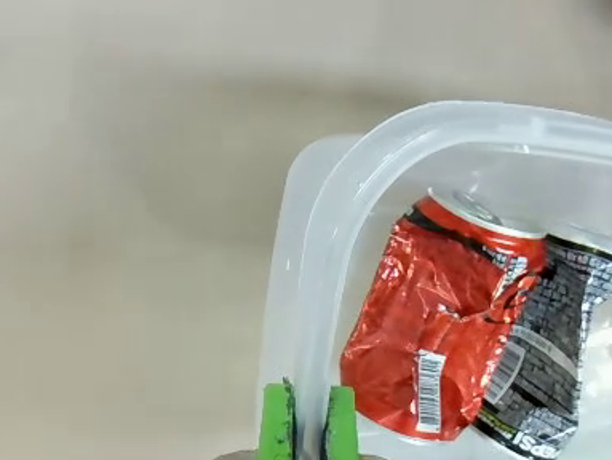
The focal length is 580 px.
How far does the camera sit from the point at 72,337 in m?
0.332

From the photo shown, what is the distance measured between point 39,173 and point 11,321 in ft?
0.307

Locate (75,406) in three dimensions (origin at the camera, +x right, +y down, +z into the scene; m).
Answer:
(-0.149, 0.113, 0.344)

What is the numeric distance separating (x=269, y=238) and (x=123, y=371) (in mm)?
125

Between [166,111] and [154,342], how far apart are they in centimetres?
14.3

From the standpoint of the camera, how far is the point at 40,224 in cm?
31.0

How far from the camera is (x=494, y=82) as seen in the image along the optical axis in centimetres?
37.4

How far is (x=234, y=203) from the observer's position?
0.342 metres

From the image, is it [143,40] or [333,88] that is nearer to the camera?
[143,40]

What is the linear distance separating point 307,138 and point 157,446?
22.9 centimetres

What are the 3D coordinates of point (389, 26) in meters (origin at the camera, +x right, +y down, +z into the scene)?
(0.052, -0.126, 0.342)

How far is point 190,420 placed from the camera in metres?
0.372

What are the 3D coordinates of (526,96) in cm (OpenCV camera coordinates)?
(15.6, -9.6, 38.5)

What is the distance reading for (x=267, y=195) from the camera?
34.8 centimetres

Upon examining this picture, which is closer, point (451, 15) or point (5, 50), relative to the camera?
point (5, 50)

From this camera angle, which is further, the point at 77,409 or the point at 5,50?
the point at 77,409

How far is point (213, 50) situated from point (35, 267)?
162mm

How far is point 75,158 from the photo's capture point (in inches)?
12.10

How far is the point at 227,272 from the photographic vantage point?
35.2cm

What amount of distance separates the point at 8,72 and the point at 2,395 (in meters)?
0.201

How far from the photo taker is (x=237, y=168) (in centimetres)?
33.8
